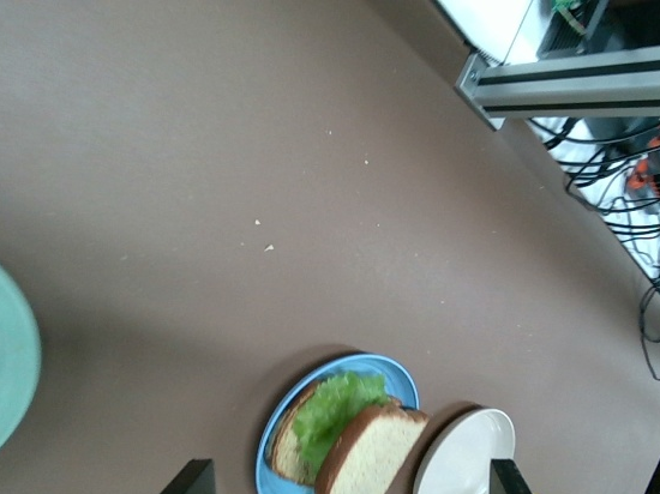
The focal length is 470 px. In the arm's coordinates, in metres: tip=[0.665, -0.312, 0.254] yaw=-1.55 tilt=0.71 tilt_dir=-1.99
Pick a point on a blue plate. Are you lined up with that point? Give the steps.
Blue plate: pixel (273, 487)
Going straight down, the gripper lands at: (161, 281)
Offset right in the picture ≈ 0.060 m
Offset up in the picture ≈ -0.231 m
Picture right, in the arm's axes = (cos(yaw), sin(yaw)) = (cos(-1.55), sin(-1.55)) = (0.021, -1.000)
Picture up, in the arm's axes = (-sin(yaw), cos(yaw)) = (1.000, 0.021)
Move = offset right · picture right + offset up · picture up = 0.060 · (0.021, -1.000) + (-0.231) · (1.000, 0.021) = (-0.230, -0.065) m
New position = tip + move = (0.665, -0.312) + (-0.230, -0.065) = (0.435, -0.377) m
Length of the move = √((-0.230)² + (-0.065)²) = 0.239 m
Lined up (within 0.02 m)? 0.239 ≥ 0.02, so no
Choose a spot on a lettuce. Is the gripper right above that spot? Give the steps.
Lettuce: pixel (331, 410)
Going straight down, the gripper lands at: (161, 281)
Offset right in the picture ≈ 0.124 m
Offset up in the picture ≈ -0.159 m
Picture right, in the arm's axes = (cos(yaw), sin(yaw)) = (cos(-1.55), sin(-1.55)) = (0.021, -1.000)
Picture up, in the arm's axes = (-sin(yaw), cos(yaw)) = (1.000, 0.021)
Move = offset right · picture right + offset up · picture up = 0.124 · (0.021, -1.000) + (-0.159) · (1.000, 0.021) = (-0.156, -0.127) m
New position = tip + move = (0.665, -0.312) + (-0.156, -0.127) = (0.509, -0.439) m
Length of the move = √((-0.156)² + (-0.127)²) = 0.201 m
Lined up (within 0.02 m)? 0.201 ≥ 0.02, so no
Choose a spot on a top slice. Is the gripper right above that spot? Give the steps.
Top slice: pixel (370, 456)
Going straight down, the gripper lands at: (161, 281)
Offset right in the picture ≈ 0.144 m
Offset up in the picture ≈ -0.203 m
Picture right, in the arm's axes = (cos(yaw), sin(yaw)) = (cos(-1.55), sin(-1.55)) = (0.021, -1.000)
Picture up, in the arm's axes = (-sin(yaw), cos(yaw)) = (1.000, 0.021)
Move = offset right · picture right + offset up · picture up = 0.144 · (0.021, -1.000) + (-0.203) · (1.000, 0.021) = (-0.200, -0.148) m
New position = tip + move = (0.665, -0.312) + (-0.200, -0.148) = (0.465, -0.460) m
Length of the move = √((-0.200)² + (-0.148)²) = 0.249 m
Lined up (within 0.02 m)? 0.249 ≥ 0.02, so no
